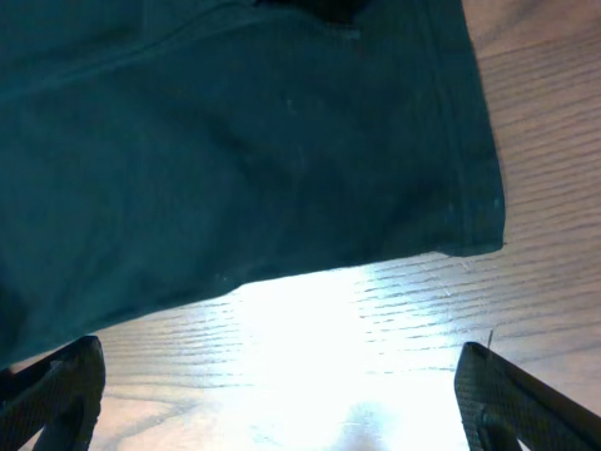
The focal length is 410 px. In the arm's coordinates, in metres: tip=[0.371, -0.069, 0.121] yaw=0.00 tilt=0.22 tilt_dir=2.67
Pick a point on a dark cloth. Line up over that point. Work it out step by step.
Dark cloth: at (261, 150)
Where the gripper would land: (331, 211)
Gap right in the picture: about -0.039 m
Gap up in the picture: about 0.031 m
Picture right, in the arm's axes = (cos(yaw), sin(yaw)) = (cos(0.00), sin(0.00)) = (1.000, 0.000)
Picture up, in the arm's axes = (-sin(yaw), cos(yaw)) = (0.000, 1.000)
Move = gap right * picture right + gap up * picture up = -0.039 * (1.000, 0.000) + 0.031 * (0.000, 1.000) = (-0.039, 0.031) m
Target = tip + move = (0.371, -0.069) + (-0.039, 0.031) = (0.332, -0.038) m
Distance to move = sqrt((-0.039)^2 + 0.031^2) = 0.050 m
Lined up before the move (within 0.02 m)? 0.050 >= 0.02, so no
